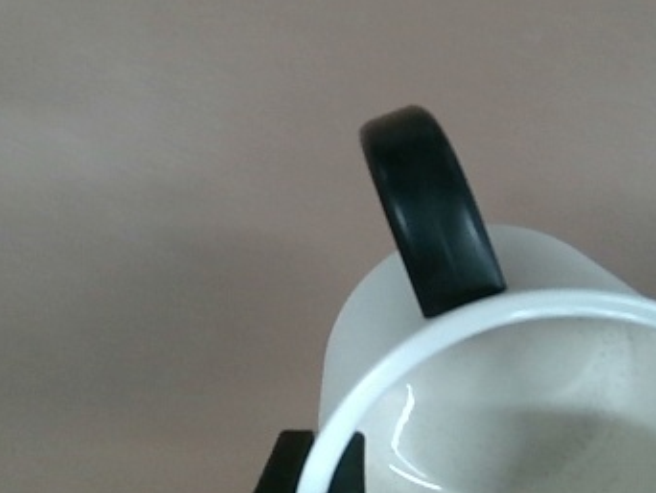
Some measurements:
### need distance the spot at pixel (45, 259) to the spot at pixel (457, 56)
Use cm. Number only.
25.4

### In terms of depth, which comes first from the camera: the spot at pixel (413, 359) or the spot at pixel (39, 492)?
spot at pixel (413, 359)

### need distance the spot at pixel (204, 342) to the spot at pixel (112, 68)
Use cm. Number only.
15.9

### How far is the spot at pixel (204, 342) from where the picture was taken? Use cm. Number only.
41.8

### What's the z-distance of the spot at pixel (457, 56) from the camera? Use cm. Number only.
39.5

